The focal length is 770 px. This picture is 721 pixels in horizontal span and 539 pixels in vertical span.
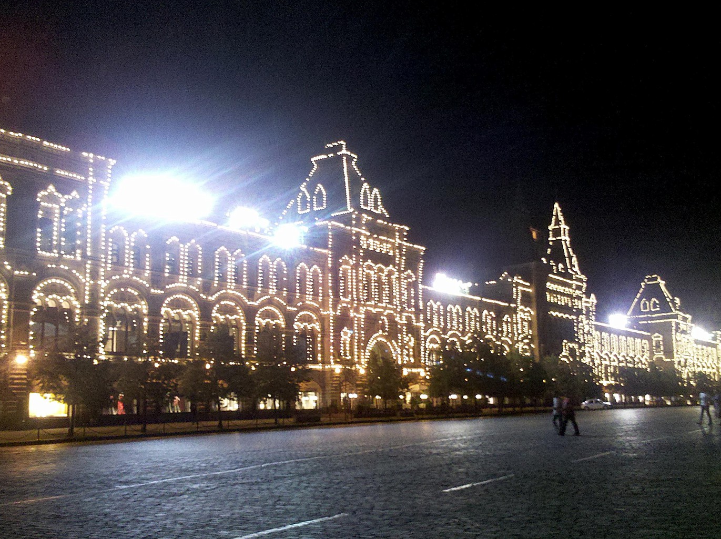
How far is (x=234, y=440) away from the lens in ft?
101

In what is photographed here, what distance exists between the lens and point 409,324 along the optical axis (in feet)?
241

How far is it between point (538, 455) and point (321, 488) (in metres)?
8.79

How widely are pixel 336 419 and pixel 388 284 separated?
826 inches

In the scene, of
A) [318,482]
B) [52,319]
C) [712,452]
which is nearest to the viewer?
[318,482]

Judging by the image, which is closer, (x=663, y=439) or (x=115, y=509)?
(x=115, y=509)

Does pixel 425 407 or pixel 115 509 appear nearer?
pixel 115 509

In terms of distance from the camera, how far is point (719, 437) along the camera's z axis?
28.2 metres

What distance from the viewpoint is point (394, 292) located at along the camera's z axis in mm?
71947

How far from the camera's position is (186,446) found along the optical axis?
1079 inches

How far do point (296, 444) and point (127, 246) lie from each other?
25416mm

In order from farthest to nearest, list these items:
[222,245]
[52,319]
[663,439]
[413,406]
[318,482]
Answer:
[413,406], [222,245], [52,319], [663,439], [318,482]

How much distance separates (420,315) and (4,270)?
4286cm

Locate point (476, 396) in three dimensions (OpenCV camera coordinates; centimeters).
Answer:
(1098, 1208, 7342)

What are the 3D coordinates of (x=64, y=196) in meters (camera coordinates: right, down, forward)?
(-17.00, -4.17, 44.38)

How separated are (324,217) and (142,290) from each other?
23.7 m

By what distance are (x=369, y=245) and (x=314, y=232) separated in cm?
643

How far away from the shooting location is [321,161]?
7097 centimetres

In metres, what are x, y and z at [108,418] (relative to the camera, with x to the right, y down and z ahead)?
(-14.17, 8.38, 43.41)

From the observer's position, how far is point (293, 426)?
44.9m

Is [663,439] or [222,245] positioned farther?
[222,245]

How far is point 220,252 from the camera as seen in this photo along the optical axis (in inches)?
2146

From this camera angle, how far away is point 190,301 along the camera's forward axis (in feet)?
170
